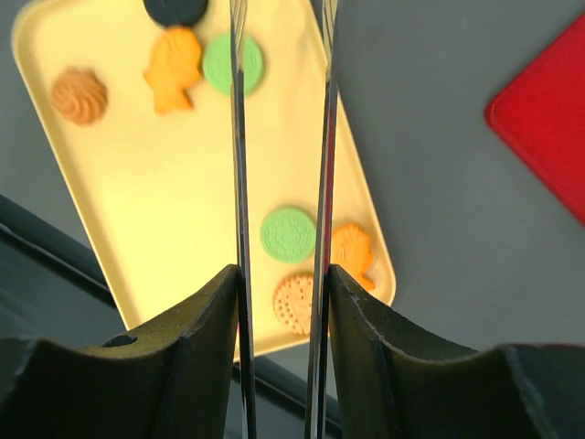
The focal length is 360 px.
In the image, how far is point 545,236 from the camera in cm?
26.6

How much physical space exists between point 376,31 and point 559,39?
123 millimetres

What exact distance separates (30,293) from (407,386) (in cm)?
36.2

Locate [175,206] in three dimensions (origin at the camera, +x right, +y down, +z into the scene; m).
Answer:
(-0.094, -0.013, 0.286)

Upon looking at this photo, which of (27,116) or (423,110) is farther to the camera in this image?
(27,116)

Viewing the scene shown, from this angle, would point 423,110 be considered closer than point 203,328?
No

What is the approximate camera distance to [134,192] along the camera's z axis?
288mm

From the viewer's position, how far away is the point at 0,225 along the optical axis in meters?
0.319

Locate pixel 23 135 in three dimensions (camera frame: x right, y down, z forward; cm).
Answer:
(-22.2, -7.1, 29.1)

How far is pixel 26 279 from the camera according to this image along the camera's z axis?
31.1 centimetres

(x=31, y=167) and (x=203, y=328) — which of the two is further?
(x=31, y=167)

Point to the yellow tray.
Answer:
(137,183)

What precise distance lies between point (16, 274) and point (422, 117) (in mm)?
363

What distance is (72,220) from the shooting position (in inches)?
11.80

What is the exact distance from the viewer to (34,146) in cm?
29.2

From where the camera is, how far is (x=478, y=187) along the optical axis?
10.43 inches

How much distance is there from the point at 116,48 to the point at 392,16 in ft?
0.675

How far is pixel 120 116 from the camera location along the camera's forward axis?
0.278m
